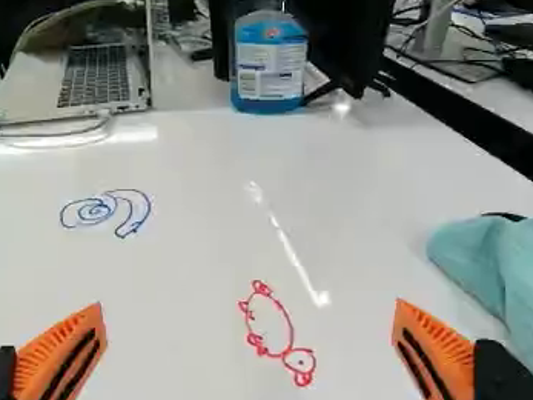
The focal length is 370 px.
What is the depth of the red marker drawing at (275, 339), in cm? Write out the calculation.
Actual size ≈ 7.7 cm
Opposite edges: (248, 298), (306, 385)
Size in the image = √((306 - 248)² + (385 - 298)²) = 105 px
Depth = focal length · actual size / size in the image = 370 · 7.7 / 105 = 27.1 cm
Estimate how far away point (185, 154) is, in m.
0.45
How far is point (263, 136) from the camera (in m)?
0.49
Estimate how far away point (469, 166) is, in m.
0.44
